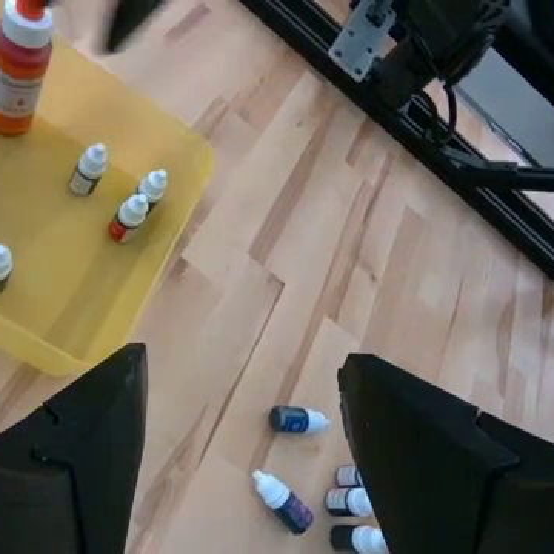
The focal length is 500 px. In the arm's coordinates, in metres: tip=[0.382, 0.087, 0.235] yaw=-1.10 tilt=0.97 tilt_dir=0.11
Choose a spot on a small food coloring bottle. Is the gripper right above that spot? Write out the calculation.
Small food coloring bottle: at (93, 163)
Where the gripper would land: (44, 494)
Error right in the picture ≈ -0.011 m, after correcting for the viewing angle (in raw pixels, the point is right of the landing spot)
Error up in the picture ≈ 0.200 m
Picture right, in the arm's axes = (cos(yaw), sin(yaw)) = (cos(-1.10), sin(-1.10)) = (0.454, -0.891)
Picture up, in the arm's axes = (-sin(yaw), cos(yaw)) = (0.891, 0.454)
Move = error right × picture right + error up × picture up = -0.011 × (0.454, -0.891) + 0.200 × (0.891, 0.454) = (0.173, 0.101) m
Goal = tip + move = (0.382, 0.087) + (0.173, 0.101) = (0.555, 0.188) m
Distance to move = √(0.173² + 0.101²) = 0.200 m
Lined up (within 0.02 m)? 0.200 ≥ 0.02, so no
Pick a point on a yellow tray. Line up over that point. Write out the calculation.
Yellow tray: at (62, 317)
Where the gripper would land: (44, 494)
Error right in the picture ≈ -0.007 m, after correcting for the viewing angle (in raw pixels, the point is right of the landing spot)
Error up in the picture ≈ 0.106 m
Picture right, in the arm's axes = (cos(yaw), sin(yaw)) = (cos(-1.10), sin(-1.10)) = (0.454, -0.891)
Picture up, in the arm's axes = (-sin(yaw), cos(yaw)) = (0.891, 0.454)
Move = error right × picture right + error up × picture up = -0.007 × (0.454, -0.891) + 0.106 × (0.891, 0.454) = (0.091, 0.054) m
Goal = tip + move = (0.382, 0.087) + (0.091, 0.054) = (0.473, 0.141) m
Distance to move = √(0.091² + 0.054²) = 0.106 m
Already lined up (within 0.02 m)? 0.106 ≥ 0.02, so no
